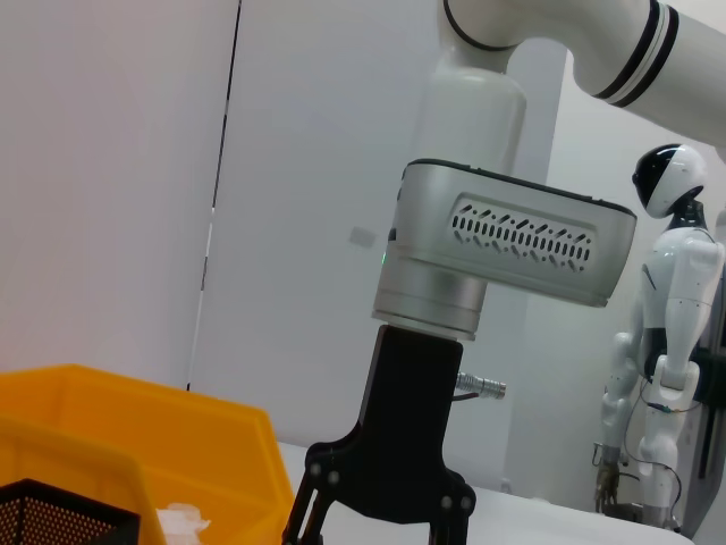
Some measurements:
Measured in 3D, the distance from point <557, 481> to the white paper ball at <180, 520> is 2268 millimetres.
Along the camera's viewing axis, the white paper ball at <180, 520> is 445 millimetres out.
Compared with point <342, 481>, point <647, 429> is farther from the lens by 1417 millimetres.
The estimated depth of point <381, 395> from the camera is 313 millimetres.
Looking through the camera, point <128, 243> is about 708 millimetres away.
